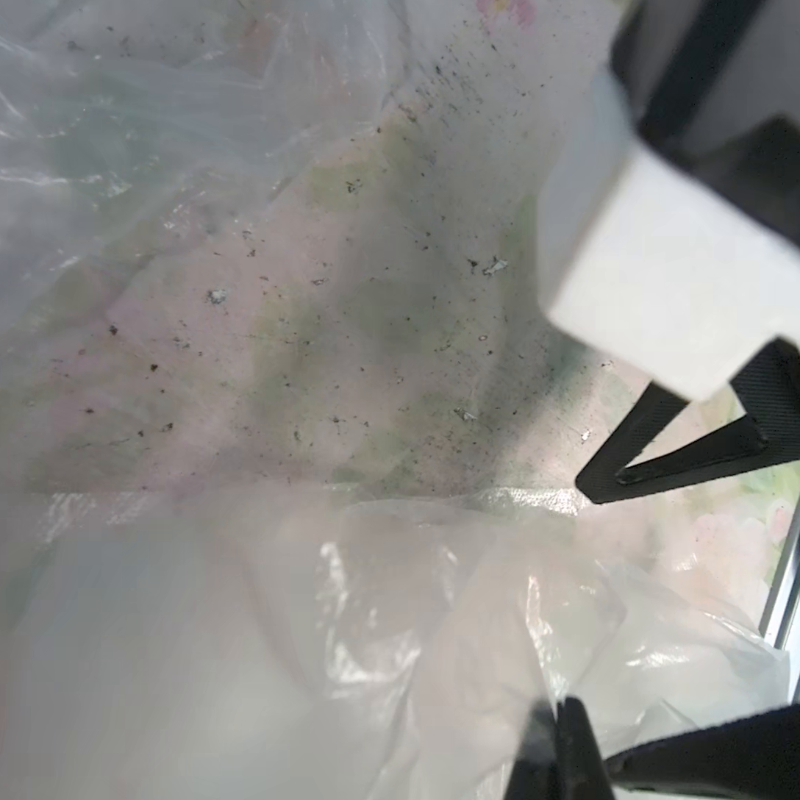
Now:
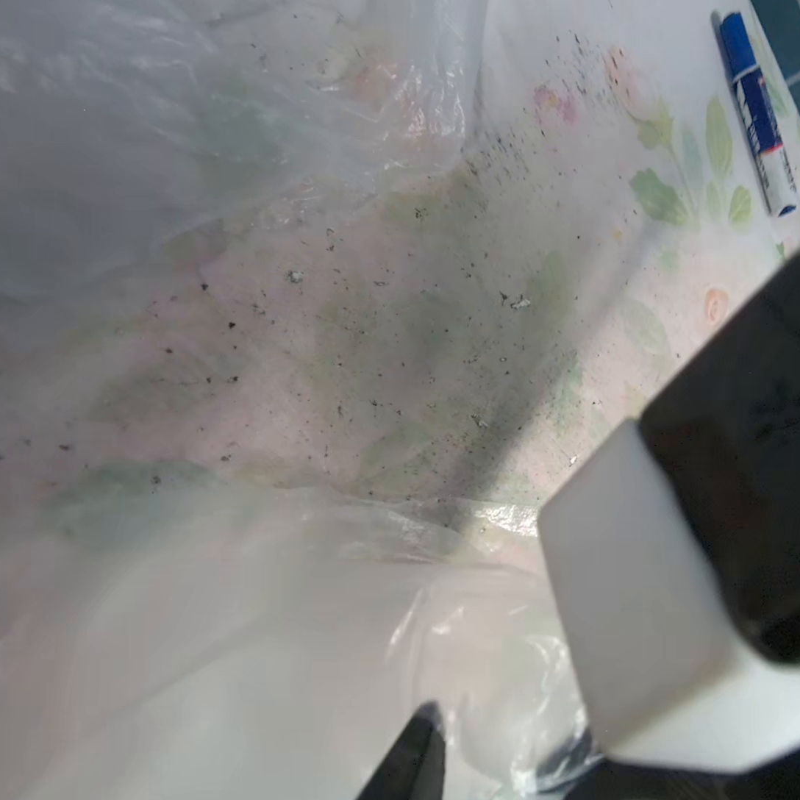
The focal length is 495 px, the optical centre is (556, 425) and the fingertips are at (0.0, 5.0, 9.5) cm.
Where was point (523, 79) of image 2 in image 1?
out of view
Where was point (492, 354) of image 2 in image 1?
[468, 334]
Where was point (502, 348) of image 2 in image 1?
[480, 324]
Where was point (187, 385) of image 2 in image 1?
[118, 444]
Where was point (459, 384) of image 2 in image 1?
[434, 378]
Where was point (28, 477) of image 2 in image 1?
out of view
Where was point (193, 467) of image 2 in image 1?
[145, 528]
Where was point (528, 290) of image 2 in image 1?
[502, 249]
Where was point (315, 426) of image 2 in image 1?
[272, 459]
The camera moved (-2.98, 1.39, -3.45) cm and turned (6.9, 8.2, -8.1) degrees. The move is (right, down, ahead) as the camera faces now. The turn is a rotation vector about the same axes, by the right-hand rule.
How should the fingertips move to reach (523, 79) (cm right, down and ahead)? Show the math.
Same point in image 1: out of view, so can't triangulate
Depth ≈ 24.2 cm
Right of the camera ≈ -1.6 cm
Down from the camera ≈ -15.9 cm
Offset = (right, down, depth) - fingertips = (-1.6, -15.9, 24.2) - (0.0, 5.0, 9.5) = (-1.6, -20.9, 14.7) cm
Between the fingers? no
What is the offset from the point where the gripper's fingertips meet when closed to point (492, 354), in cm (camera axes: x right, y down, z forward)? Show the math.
Same point in image 1: (468, 334)
Lens distortion: small
Corrected for the turn = (468, 334) rotated by (-6.9, -8.2, 8.1) degrees = (405, 376)
Parallax in x = 405 - 492 = -87 px
Pixels from centre = 405 - 556 = -151 px
Depth = (focal length × move right - pixels from centre × move ahead) / parallax = (495 × (-2.98) - (-151) × (-3.45)) / (-87) = (-1475.1 - 520.95) / (-87) = -1996.05 / (-87) = 22.9 cm
Right of the camera ≈ -3.0 cm
Down from the camera ≈ -3.1 cm
Offset = (right, down, depth) - fingertips = (-3.0, -3.1, 22.9) - (0.0, 5.0, 9.5) = (-3.0, -8.1, 13.4) cm
Between the fingers? no
